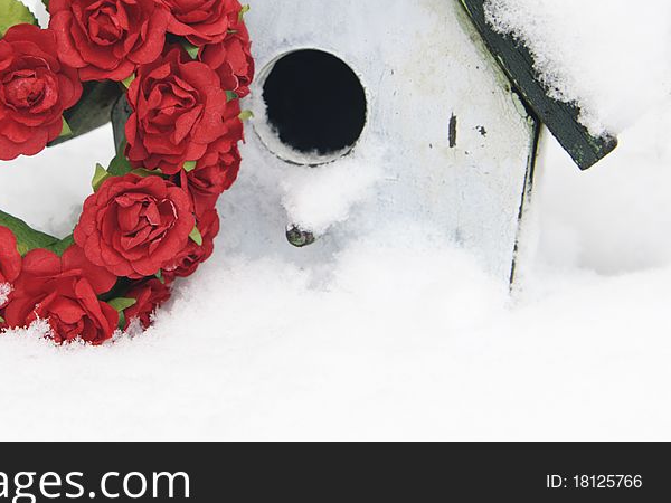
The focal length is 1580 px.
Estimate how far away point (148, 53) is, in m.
0.456
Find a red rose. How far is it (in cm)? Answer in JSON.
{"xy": [16, 92], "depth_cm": 45.1}
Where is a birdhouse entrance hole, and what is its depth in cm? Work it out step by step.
Pixel: (312, 106)
Opposite edges: (306, 49), (318, 163)
Apparent size = √((318 − 306)² + (163 − 49)²) = 115 px
Physical size ≈ 4.2 cm
Distance = focal length × physical size / apparent size = 1580 × 4.2 / 115 = 57.7 cm
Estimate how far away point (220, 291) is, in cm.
49.7
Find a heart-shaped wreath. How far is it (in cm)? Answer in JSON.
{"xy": [24, 114], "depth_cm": 45.3}
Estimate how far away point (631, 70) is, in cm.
46.3
